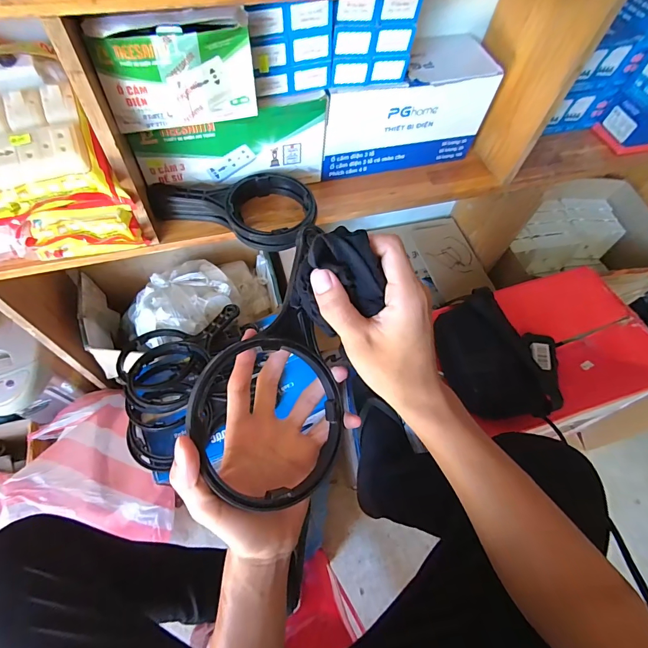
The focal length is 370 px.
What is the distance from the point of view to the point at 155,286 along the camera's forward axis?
74.2 centimetres

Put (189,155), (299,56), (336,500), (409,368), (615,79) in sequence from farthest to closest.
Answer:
(336,500)
(615,79)
(189,155)
(299,56)
(409,368)

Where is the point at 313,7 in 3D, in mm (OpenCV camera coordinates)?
(-13, -371, 438)

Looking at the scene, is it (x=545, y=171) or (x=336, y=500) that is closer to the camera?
(x=545, y=171)

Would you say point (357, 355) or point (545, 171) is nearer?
point (357, 355)

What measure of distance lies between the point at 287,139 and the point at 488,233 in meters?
0.569

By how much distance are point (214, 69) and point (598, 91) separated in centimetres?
72.4

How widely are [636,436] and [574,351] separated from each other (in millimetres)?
789

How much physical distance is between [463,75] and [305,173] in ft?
0.948

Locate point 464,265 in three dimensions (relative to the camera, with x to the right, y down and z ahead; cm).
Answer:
(35.2, -14.6, 95.0)

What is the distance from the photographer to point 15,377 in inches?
27.25

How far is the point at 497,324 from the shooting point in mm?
588

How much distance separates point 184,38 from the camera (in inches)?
14.87

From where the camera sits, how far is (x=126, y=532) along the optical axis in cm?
74.0

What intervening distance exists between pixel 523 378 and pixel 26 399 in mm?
886

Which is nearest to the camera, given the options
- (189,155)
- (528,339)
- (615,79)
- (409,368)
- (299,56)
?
(409,368)

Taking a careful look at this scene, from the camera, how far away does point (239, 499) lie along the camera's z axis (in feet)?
0.866

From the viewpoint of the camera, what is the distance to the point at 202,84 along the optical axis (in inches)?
16.72

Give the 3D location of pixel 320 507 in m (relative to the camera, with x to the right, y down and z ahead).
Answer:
(-0.010, 0.448, 0.903)

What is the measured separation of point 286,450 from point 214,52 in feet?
1.388

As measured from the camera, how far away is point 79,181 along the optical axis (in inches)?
16.41

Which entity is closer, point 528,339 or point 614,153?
point 528,339

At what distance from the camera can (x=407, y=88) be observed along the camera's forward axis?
55.8cm
